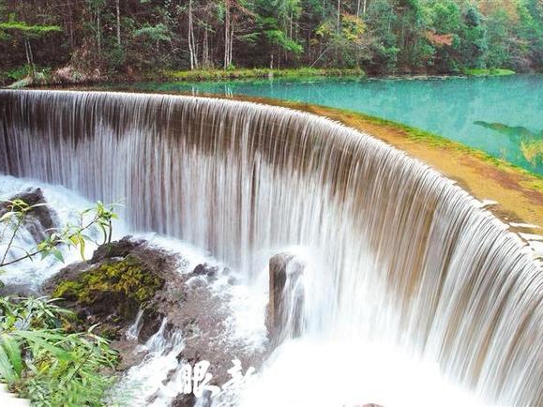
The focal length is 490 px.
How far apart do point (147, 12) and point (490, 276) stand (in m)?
9.13

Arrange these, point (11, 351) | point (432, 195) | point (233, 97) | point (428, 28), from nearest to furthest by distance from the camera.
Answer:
point (11, 351) < point (432, 195) < point (233, 97) < point (428, 28)

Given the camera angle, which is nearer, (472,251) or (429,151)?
(472,251)

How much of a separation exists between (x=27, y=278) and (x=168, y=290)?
1.62 meters

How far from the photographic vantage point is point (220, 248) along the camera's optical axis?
5.52m

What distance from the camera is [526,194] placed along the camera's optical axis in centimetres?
292

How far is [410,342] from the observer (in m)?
3.14

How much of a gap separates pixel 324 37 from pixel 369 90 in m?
1.95

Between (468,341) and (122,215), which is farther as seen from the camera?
(122,215)

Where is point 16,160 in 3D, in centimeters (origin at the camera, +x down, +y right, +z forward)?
(-63, -377, 736)

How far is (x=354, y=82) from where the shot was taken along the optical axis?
10.5 metres

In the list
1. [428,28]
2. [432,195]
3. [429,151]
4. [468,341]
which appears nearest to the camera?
[468,341]

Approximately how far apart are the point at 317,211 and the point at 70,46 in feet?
22.8

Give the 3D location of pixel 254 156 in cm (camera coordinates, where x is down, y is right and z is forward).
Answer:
(-49, -17, 509)

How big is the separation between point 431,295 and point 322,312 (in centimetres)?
132

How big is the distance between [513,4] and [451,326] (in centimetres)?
650

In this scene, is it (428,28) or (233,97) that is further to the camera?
(428,28)

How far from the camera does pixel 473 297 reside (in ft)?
8.17

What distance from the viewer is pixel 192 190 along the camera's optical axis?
582 centimetres

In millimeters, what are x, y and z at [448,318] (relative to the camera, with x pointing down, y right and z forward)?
(645, 995, 2695)

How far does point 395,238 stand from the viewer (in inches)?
131

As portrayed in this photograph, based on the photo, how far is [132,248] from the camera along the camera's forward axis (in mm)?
5551

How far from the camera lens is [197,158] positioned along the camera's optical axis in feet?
18.7
